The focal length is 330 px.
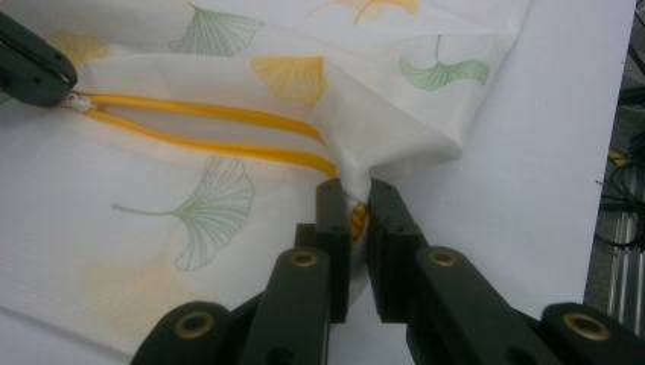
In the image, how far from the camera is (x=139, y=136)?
162 mm

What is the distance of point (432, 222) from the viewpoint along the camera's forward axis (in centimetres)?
16.1

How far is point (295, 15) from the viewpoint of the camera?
0.226 meters

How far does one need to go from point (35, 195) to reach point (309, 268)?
14.6 centimetres

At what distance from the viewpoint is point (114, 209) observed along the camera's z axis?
0.145 m

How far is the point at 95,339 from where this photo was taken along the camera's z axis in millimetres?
121

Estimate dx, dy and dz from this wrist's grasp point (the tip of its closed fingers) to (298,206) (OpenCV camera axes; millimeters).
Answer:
(-19, 4, 32)

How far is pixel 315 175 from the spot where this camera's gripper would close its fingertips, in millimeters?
47

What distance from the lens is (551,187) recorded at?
0.179m

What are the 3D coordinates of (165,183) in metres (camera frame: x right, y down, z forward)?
(-0.072, 0.000, 0.152)

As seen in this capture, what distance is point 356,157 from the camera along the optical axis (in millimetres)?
116

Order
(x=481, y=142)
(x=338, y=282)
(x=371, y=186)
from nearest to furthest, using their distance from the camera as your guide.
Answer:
(x=338, y=282) → (x=371, y=186) → (x=481, y=142)

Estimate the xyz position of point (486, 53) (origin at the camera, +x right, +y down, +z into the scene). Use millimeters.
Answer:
(110, -86, 220)

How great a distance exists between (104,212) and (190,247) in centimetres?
4.3

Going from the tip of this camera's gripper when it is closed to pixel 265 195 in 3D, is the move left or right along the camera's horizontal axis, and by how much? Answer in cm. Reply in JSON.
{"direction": "left", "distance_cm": 3.4}

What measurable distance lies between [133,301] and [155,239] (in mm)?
26

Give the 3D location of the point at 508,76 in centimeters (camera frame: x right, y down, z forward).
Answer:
(12.5, -7.0, 21.9)

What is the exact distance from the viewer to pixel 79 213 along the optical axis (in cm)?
14.3

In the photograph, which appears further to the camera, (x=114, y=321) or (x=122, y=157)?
(x=122, y=157)

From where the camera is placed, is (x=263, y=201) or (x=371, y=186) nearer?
(x=371, y=186)

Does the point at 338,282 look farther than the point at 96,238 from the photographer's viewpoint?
No

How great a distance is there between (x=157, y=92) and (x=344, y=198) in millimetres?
124

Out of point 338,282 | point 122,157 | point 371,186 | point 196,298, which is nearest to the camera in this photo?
point 338,282

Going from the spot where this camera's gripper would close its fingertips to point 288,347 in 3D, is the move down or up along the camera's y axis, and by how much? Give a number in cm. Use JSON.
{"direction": "down", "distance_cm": 1.8}

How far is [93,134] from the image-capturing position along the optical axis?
16.0cm

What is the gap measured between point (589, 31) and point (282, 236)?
0.290 meters

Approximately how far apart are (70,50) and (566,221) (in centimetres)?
27.6
